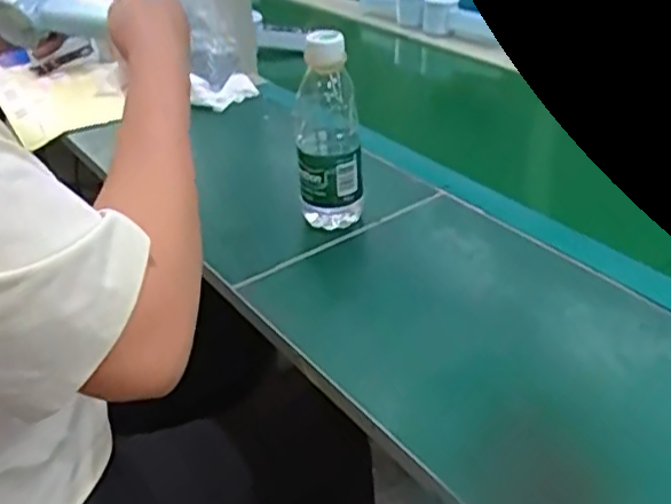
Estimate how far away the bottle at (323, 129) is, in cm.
66.9
